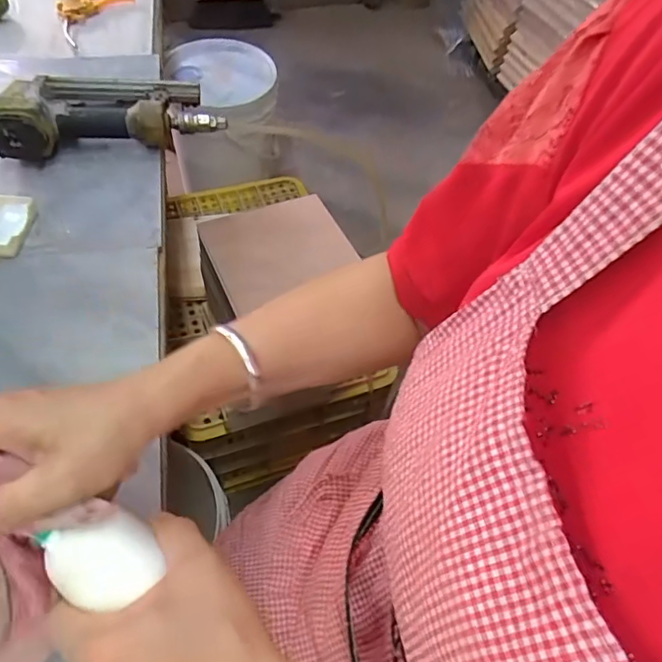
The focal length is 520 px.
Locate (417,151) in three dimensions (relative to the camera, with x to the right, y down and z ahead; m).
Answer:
(0.273, -0.572, 1.669)

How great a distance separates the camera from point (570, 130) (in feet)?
0.790

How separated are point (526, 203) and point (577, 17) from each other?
176.4 centimetres

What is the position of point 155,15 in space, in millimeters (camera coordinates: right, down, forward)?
(-308, -549, 879)

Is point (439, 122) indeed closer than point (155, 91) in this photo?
No

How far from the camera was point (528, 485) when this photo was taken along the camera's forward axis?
0.590ft

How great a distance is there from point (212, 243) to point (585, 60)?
1.610 ft

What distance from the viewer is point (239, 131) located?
1.285m

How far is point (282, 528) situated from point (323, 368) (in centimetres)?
17.9

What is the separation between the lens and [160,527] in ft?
0.988

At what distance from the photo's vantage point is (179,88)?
26.50 inches

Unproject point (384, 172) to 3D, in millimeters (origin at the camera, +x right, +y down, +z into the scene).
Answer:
(164, -494, 1623)

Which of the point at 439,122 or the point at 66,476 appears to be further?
the point at 439,122

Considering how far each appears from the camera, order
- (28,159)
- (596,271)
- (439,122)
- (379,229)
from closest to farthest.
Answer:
(596,271)
(28,159)
(379,229)
(439,122)

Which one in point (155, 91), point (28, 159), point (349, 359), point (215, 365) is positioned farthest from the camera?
point (155, 91)

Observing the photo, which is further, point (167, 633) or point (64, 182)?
point (64, 182)

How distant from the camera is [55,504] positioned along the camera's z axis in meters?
0.263

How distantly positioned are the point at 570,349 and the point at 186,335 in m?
0.816

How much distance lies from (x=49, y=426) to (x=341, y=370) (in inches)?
7.56

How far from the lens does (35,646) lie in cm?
28.5

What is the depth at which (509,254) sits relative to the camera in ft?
0.908

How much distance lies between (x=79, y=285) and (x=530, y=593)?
483 millimetres

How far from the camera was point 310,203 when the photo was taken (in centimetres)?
71.2
